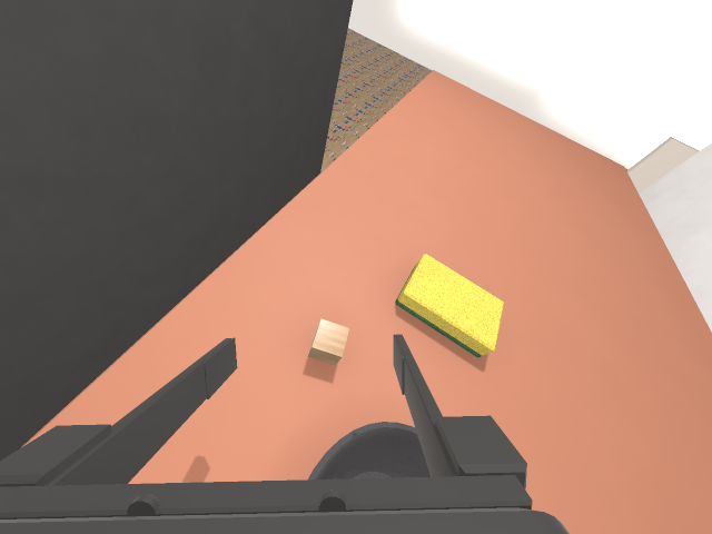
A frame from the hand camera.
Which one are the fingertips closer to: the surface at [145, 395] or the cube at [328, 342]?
The cube at [328, 342] is nearer.
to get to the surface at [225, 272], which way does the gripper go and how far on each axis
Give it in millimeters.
Should be 97 mm to the left, 27 mm up and 106 mm forward.
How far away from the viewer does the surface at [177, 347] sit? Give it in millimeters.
The surface at [177, 347] sits about 192 mm away.
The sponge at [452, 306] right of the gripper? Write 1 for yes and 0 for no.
1
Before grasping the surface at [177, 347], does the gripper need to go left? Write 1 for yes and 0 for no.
1
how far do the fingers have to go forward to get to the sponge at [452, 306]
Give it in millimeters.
118 mm.
